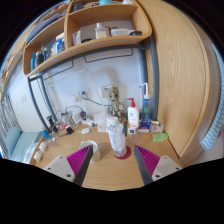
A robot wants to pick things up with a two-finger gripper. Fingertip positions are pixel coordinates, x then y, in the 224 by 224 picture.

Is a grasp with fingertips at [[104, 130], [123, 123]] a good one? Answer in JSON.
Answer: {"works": true}

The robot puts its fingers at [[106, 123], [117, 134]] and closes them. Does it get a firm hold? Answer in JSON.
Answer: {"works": true}

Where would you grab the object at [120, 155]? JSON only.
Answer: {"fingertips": [[102, 131], [125, 123]]}

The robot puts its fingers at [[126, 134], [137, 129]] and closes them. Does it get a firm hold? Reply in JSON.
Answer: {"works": false, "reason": "blocked"}

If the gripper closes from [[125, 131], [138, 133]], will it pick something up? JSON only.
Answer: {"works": true}

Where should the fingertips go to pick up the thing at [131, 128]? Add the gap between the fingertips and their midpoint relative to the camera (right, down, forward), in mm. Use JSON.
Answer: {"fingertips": [[125, 131], [139, 133]], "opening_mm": 88, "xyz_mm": [114, 120, 491]}

